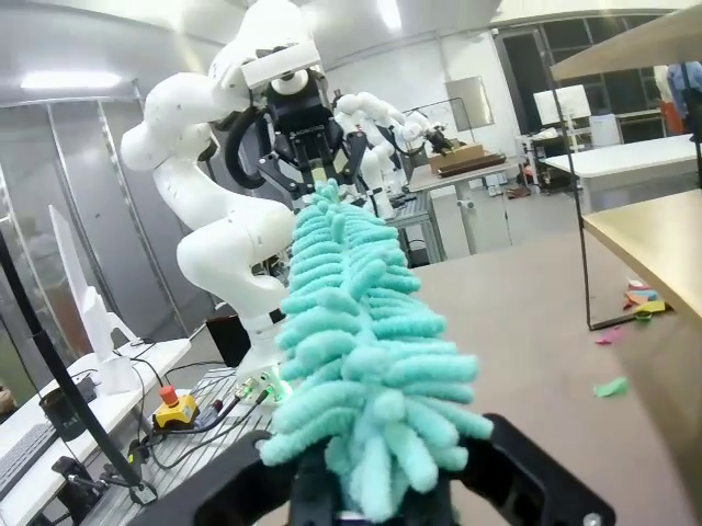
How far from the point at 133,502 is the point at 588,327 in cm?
83.2

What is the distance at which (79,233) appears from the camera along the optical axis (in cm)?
289.1

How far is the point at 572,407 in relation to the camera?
36.1 cm

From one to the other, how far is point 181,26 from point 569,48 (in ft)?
16.836

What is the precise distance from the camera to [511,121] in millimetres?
5283

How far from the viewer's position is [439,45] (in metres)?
4.897

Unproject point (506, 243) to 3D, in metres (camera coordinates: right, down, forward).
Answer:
(1.291, -0.246, 3.121)

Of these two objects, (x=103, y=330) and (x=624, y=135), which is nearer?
(x=103, y=330)

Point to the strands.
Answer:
[362,362]

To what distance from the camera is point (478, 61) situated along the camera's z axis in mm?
4983

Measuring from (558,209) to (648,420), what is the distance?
3.987 meters

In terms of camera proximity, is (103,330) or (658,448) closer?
(658,448)

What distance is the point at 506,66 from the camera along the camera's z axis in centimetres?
499.2

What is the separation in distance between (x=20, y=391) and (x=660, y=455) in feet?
9.283

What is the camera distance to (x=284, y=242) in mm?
785

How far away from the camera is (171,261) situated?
4135 millimetres

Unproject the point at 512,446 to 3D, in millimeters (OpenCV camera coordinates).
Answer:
(40, 44, 87)

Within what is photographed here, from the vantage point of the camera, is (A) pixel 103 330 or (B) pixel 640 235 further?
(A) pixel 103 330
